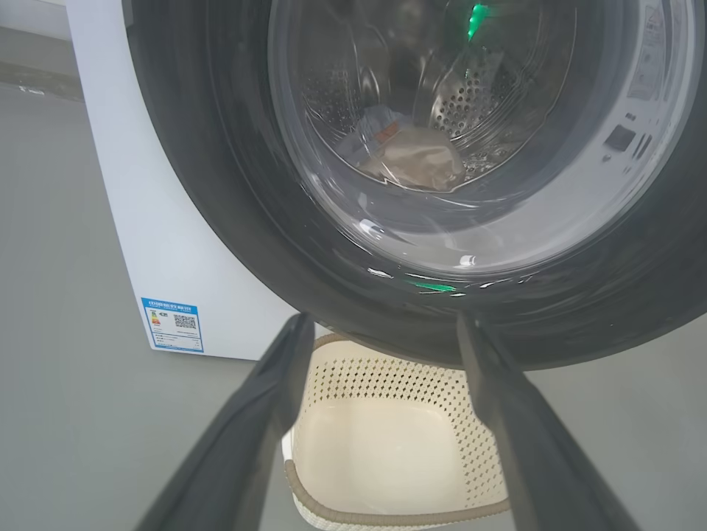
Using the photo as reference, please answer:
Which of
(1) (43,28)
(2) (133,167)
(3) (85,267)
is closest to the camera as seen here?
(2) (133,167)

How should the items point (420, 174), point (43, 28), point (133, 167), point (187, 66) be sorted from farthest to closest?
point (43, 28) → point (420, 174) → point (133, 167) → point (187, 66)

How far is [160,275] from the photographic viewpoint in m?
0.44

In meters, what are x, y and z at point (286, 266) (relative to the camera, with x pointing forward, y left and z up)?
(0.358, 0.063, -0.001)

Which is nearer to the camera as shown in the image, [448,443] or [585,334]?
[585,334]

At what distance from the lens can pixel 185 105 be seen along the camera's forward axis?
275 millimetres

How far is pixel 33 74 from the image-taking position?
2.818 feet

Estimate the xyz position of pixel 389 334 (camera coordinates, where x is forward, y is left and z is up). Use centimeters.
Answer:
(35.5, -3.7, -6.8)

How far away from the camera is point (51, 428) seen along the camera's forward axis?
456mm

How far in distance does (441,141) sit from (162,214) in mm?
333

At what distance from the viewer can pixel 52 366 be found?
0.51m

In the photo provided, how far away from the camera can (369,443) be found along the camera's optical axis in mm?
524

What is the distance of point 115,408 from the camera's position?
1.596ft

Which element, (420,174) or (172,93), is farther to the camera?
(420,174)

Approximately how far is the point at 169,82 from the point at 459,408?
1.753 feet

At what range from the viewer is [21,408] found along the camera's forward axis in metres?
0.47

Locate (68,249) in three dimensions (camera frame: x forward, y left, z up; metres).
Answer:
(0.642, 0.475, 0.027)

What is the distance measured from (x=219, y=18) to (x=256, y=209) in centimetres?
14.7

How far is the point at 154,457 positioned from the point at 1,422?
7.21 inches

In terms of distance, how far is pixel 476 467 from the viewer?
0.48 meters

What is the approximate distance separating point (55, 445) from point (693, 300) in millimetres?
663

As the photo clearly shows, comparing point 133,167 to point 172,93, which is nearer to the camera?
point 172,93

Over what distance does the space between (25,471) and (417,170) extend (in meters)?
0.57
